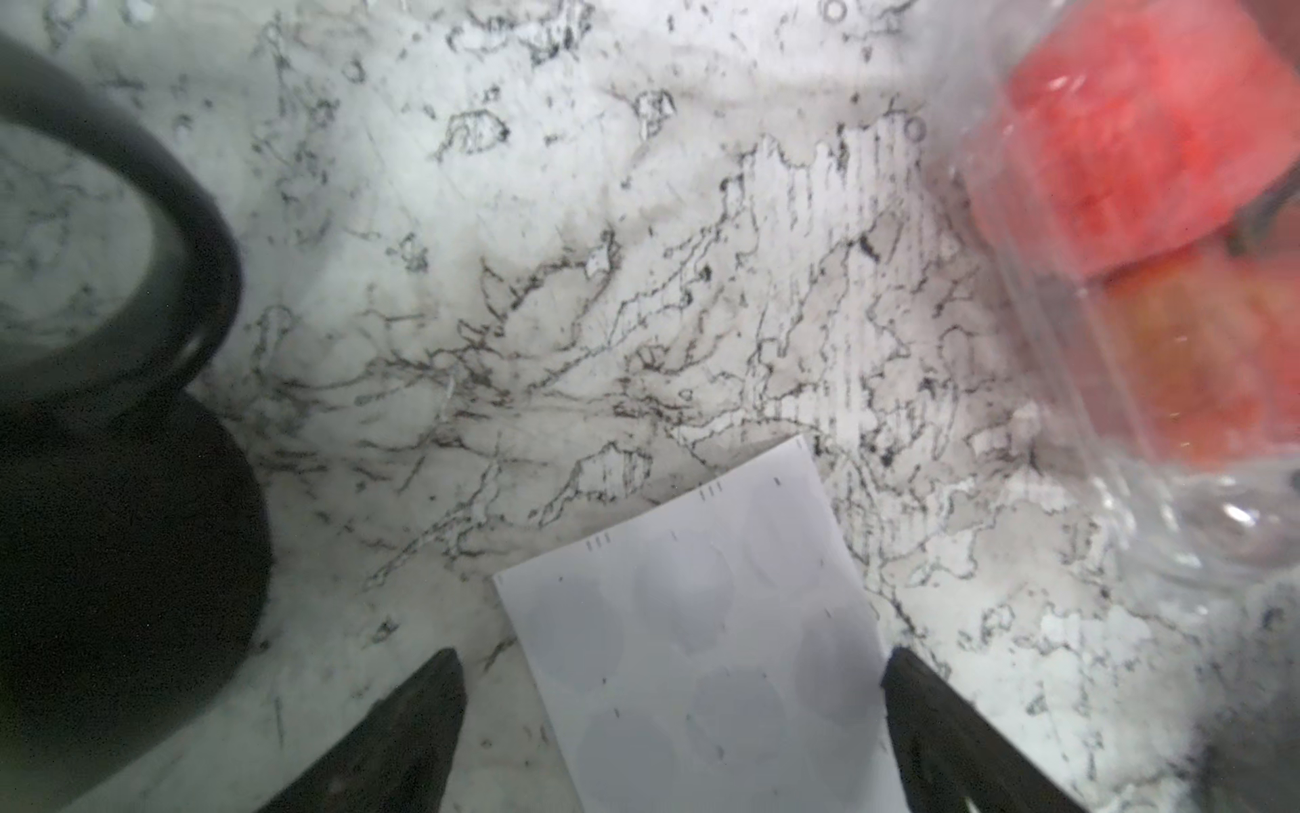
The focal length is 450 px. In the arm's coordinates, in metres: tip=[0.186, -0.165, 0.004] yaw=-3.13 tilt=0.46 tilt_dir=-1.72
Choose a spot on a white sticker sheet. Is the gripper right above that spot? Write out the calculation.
White sticker sheet: pixel (702, 635)
Spot straight below the gripper: (665, 667)
Error right in the image ≈ 0.008 m
Error up in the image ≈ 0.006 m
Image right, in the arm's axes = (cos(yaw), sin(yaw)) = (cos(-3.13), sin(-3.13)) = (-1.000, -0.012)
Image up, in the arm's axes = (-sin(yaw), cos(yaw)) = (0.012, -1.000)
Move = error right * image right + error up * image up = 0.008 * (-1.000, -0.012) + 0.006 * (0.012, -1.000) = (-0.008, -0.006) m
New position = tip + move = (0.186, -0.165) + (-0.008, -0.006) = (0.178, -0.171) m
Length of the move = sqrt((-0.008)^2 + (-0.006)^2) = 0.010 m
Lined up (within 0.02 m)? 0.010 < 0.02, so yes
